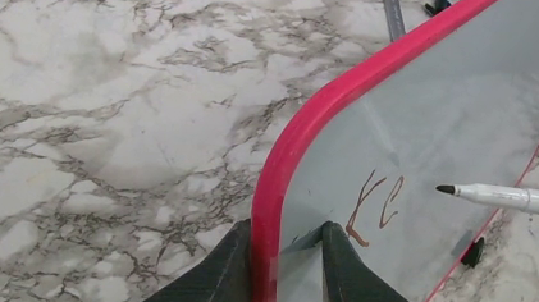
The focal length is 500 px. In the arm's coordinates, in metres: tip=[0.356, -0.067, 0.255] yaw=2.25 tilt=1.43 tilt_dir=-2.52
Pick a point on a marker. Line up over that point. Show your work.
Marker: pixel (528, 200)
Spot straight below the gripper: (288, 234)
Offset right in the picture ≈ 0.102 m
Offset up in the picture ≈ 0.034 m
Picture right, in the arm's axes = (cos(yaw), sin(yaw)) = (cos(2.25), sin(2.25)) = (-0.628, 0.778)
Picture up, in the arm's axes = (-sin(yaw), cos(yaw)) = (-0.778, -0.628)
Move = offset right × picture right + offset up × picture up = 0.102 × (-0.628, 0.778) + 0.034 × (-0.778, -0.628) = (-0.091, 0.058) m
Target = tip + move = (0.356, -0.067) + (-0.091, 0.058) = (0.265, -0.009) m
Length of the move = √((-0.091)² + 0.058²) = 0.108 m
Lined up before moving (within 0.02 m)? 0.108 ≥ 0.02, so no
